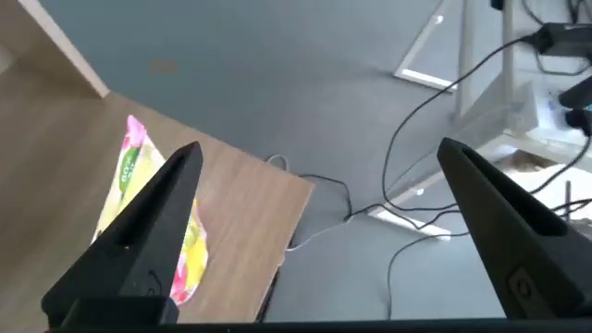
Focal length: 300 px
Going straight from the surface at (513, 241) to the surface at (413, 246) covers 1209 millimetres.
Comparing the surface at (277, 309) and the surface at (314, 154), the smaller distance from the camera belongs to the surface at (277, 309).
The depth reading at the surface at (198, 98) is 1282 millimetres.
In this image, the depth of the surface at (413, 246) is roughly 1175 millimetres.
